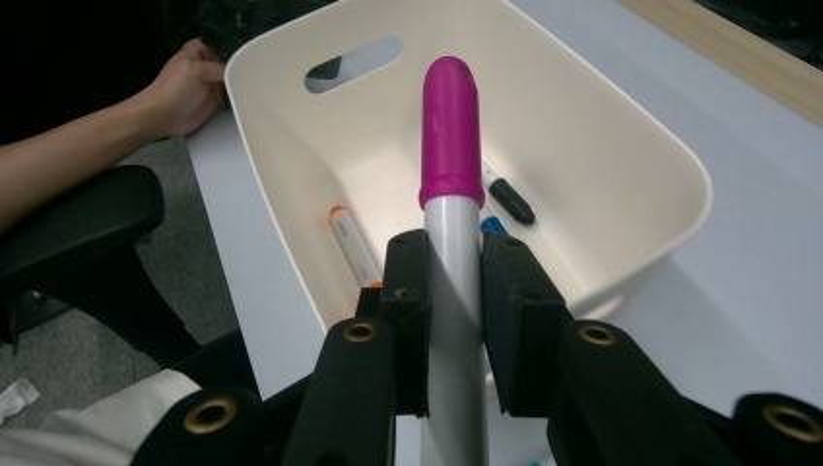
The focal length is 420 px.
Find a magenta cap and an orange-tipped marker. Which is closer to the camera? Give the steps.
Magenta cap: at (451, 125), depth ≈ 12.8 cm
Orange-tipped marker: at (352, 241), depth ≈ 34.1 cm
Compare the depths: 12.8 < 34.1
Closer to the camera: magenta cap
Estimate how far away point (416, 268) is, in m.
0.085
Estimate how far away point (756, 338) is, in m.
0.280
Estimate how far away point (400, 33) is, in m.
0.327
